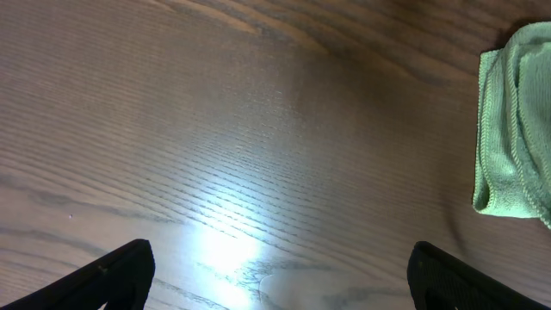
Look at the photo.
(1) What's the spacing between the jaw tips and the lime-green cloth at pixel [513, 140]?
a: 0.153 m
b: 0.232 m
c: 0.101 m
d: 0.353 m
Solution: b
